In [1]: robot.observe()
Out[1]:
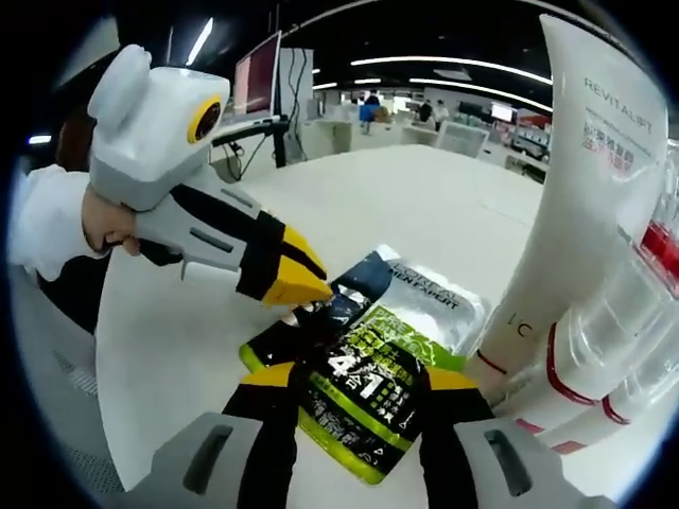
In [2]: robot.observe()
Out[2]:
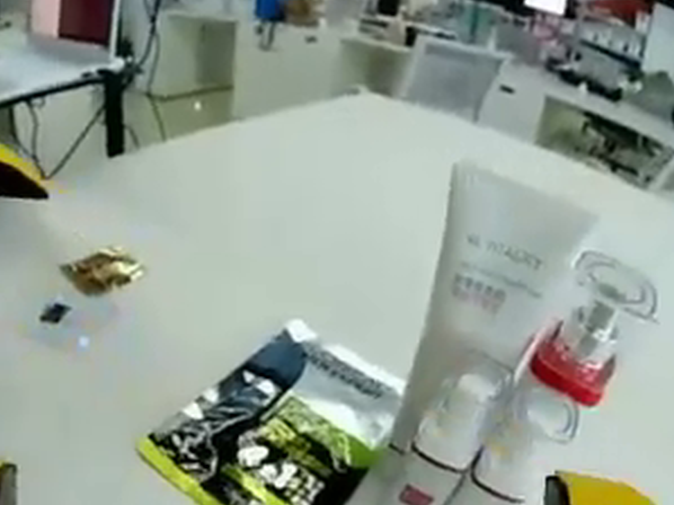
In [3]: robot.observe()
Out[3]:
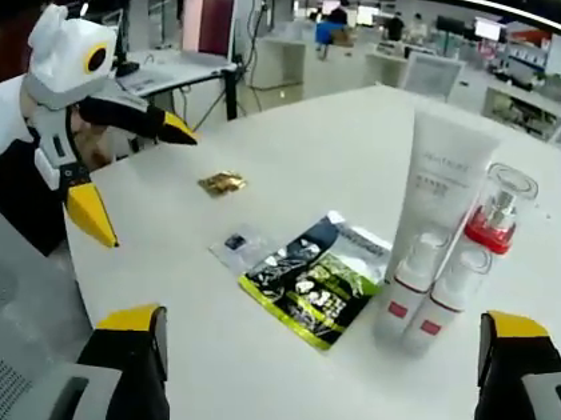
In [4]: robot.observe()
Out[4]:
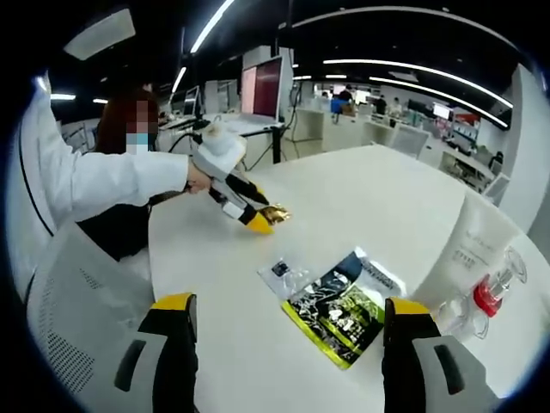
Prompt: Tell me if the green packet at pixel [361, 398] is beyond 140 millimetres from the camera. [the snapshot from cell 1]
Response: no

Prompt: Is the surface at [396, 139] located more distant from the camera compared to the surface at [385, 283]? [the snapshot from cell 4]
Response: yes

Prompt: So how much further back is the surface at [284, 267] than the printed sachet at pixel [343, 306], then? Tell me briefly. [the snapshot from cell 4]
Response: By about 60 millimetres.

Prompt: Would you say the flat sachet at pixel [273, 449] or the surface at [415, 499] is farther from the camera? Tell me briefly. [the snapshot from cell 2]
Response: Probably the flat sachet at pixel [273, 449].

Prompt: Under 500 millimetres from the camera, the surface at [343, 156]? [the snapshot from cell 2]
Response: no

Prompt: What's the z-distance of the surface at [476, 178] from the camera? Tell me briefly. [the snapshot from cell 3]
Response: Roughly 149 millimetres.

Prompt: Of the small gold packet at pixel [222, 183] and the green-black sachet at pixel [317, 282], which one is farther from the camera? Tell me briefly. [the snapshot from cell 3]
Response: Farther: the small gold packet

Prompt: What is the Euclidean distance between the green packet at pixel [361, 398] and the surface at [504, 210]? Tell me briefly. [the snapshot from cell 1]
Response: ~392 millimetres

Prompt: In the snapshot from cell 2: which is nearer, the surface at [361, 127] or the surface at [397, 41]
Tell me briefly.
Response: Going with the surface at [361, 127].

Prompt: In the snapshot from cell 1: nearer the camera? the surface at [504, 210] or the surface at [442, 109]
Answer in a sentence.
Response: The surface at [504, 210] is nearer.

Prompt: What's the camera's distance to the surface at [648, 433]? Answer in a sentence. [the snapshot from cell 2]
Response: It's 314 millimetres away.

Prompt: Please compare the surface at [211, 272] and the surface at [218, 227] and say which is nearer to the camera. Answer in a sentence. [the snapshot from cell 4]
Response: The surface at [211, 272] is nearer.

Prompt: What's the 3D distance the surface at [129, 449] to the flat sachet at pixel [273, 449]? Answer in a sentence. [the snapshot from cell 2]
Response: That's roughly 87 millimetres.

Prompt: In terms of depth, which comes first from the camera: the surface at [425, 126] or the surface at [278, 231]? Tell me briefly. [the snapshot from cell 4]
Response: Going with the surface at [278, 231].

